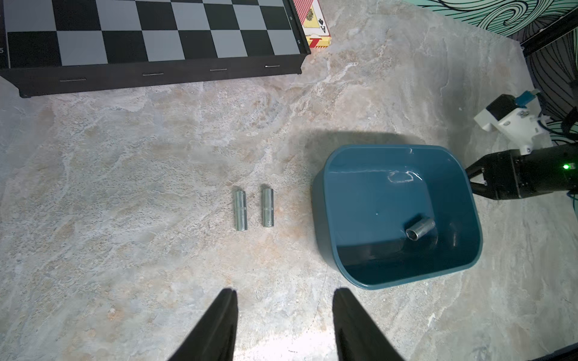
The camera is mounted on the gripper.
Query: how far left or right do the fingers have to go to be in line with the outer socket @ (239, 194)
a) left: 2 inches
b) right: 2 inches
Result: a)
Query: The outer socket @ (239, 194): how far in front of the fingers, along the direction the hand points?
a) 3 inches
b) 2 inches
c) 12 inches
d) 6 inches
Result: d)
